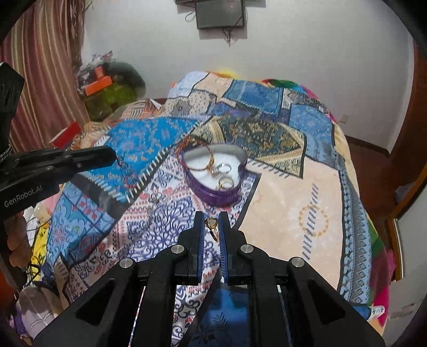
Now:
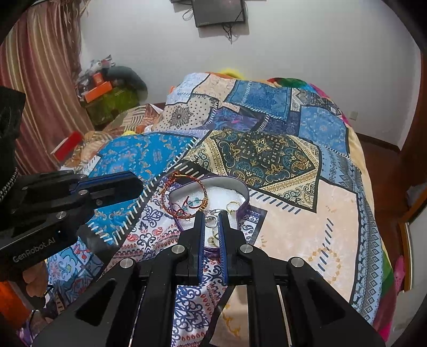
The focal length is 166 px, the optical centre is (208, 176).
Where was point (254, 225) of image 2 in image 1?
[251, 183]
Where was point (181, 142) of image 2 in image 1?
[187, 124]
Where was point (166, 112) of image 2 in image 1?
[168, 105]
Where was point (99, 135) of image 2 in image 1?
[99, 125]
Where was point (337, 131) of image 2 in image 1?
[323, 126]
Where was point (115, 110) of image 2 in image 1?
[115, 103]
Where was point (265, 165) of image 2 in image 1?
[259, 142]
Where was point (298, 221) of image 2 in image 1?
[288, 183]
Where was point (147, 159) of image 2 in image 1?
[156, 136]
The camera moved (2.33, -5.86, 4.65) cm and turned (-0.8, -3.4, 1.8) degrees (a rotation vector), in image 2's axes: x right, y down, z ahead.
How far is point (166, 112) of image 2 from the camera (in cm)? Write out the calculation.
In image 1: (168, 105)
Lens distortion: too large to triangulate
Depth ≈ 62.9 cm
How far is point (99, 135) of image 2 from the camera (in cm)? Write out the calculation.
In image 1: (99, 125)
Lens distortion: too large to triangulate
Depth ≈ 86.1 cm
